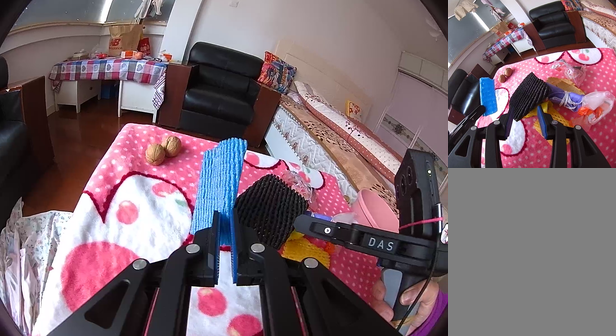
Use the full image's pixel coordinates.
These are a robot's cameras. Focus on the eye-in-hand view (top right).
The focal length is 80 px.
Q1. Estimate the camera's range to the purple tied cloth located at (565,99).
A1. Roughly 13.6 cm.

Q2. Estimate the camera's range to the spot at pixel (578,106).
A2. Roughly 12.3 cm.

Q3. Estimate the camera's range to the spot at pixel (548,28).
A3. Roughly 98.6 cm.

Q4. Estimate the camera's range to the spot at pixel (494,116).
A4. Roughly 22.5 cm.

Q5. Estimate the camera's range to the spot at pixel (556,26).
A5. Roughly 92.8 cm.

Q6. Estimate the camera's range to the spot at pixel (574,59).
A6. Roughly 21.0 cm.

